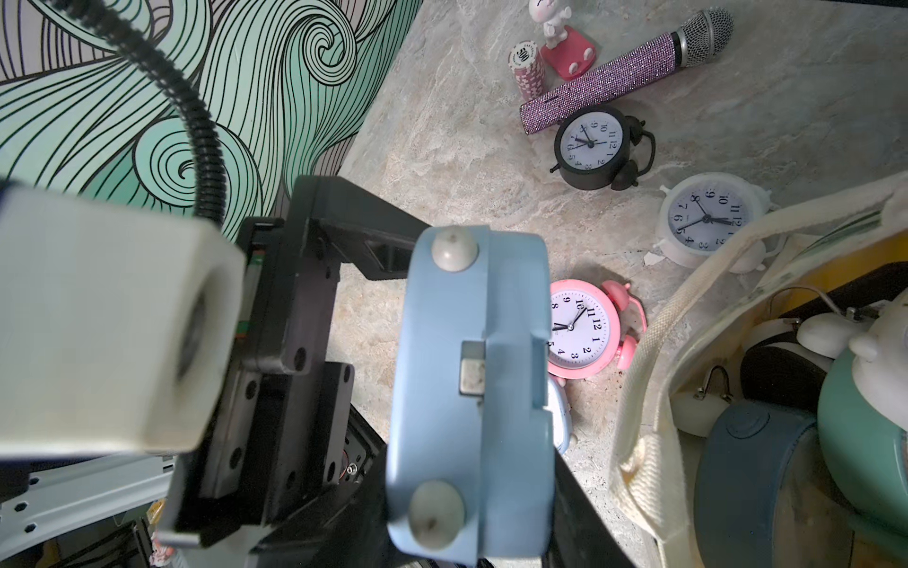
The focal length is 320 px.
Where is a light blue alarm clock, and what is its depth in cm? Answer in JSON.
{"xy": [471, 392], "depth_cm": 7.7}
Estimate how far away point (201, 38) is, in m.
0.44
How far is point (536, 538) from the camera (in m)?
0.07
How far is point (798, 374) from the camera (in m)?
0.23
